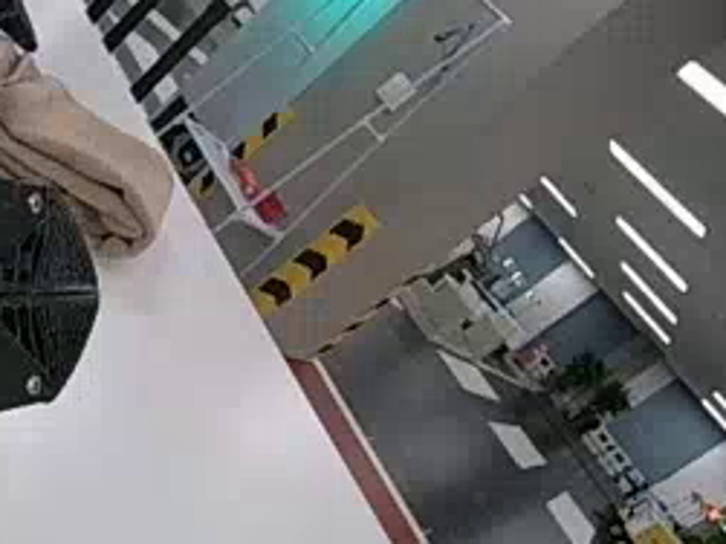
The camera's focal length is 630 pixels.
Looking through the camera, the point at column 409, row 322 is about 6.94 m away.
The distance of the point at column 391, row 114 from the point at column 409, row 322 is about 4.62 m.
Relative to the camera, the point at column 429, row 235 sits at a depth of 2.83 m.
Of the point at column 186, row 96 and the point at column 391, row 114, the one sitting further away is the point at column 186, row 96.
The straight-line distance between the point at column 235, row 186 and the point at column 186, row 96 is 0.90 m.
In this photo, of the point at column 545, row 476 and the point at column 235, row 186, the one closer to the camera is the point at column 235, row 186.
